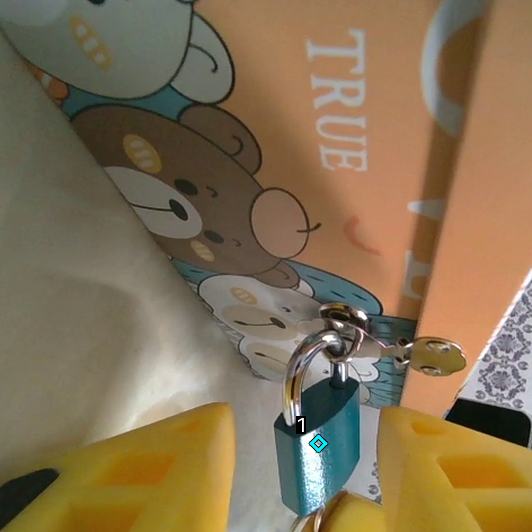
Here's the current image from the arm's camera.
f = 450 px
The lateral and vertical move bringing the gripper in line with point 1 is 0.3 centimetres to the right and 0.8 centimetres down.
